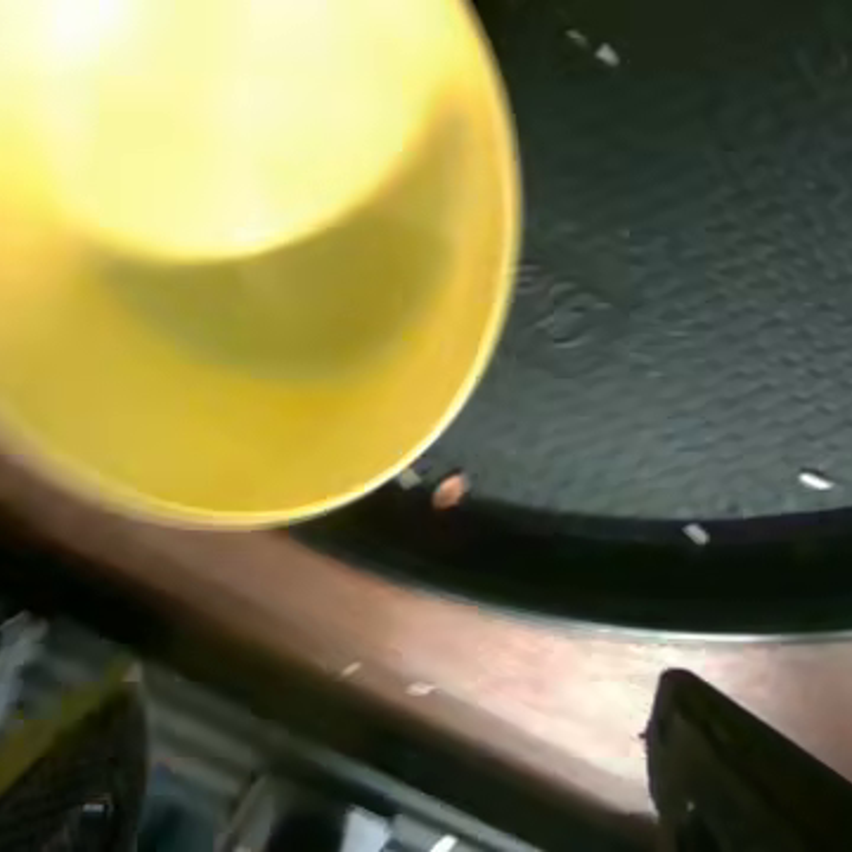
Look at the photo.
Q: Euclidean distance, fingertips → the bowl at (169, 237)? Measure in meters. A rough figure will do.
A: 0.13
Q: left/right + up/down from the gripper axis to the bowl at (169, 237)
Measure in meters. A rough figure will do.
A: 0.06 left, then 0.04 up
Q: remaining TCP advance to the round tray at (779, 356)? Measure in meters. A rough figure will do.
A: 0.09
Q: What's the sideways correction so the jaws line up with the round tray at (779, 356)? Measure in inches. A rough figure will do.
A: 3 right
